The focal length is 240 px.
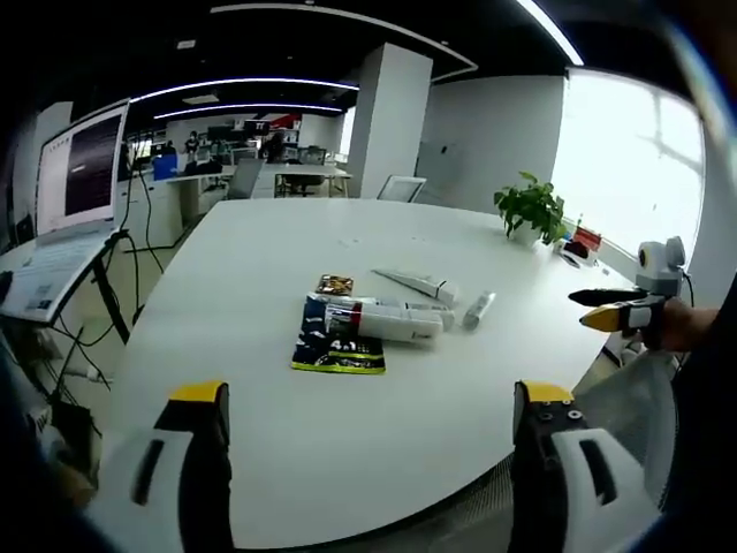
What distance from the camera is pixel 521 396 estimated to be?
8.6cm

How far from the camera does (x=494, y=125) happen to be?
2.366m

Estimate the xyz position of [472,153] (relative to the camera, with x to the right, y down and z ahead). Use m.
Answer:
(1.330, -1.630, 2.768)

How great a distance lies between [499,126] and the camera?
2311 millimetres

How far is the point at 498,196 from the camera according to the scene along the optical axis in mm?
1023

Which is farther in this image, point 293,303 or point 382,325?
point 293,303

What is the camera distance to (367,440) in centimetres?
20.4

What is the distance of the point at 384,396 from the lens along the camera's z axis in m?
0.256

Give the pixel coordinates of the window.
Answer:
(628,150)

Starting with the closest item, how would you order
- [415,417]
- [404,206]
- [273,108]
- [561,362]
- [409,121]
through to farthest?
[415,417], [561,362], [404,206], [409,121], [273,108]

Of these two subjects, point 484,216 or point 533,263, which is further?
point 484,216

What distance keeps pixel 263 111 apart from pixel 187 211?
400.9 cm

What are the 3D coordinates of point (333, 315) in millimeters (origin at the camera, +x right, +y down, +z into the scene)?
(-56, 55, 336)

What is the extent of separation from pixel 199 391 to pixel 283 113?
21.707 feet

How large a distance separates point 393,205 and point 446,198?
2.471m

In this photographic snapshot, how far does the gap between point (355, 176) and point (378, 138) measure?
59.2 centimetres

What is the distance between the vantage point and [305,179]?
3.057 m

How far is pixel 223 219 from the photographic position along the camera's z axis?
2.349 ft
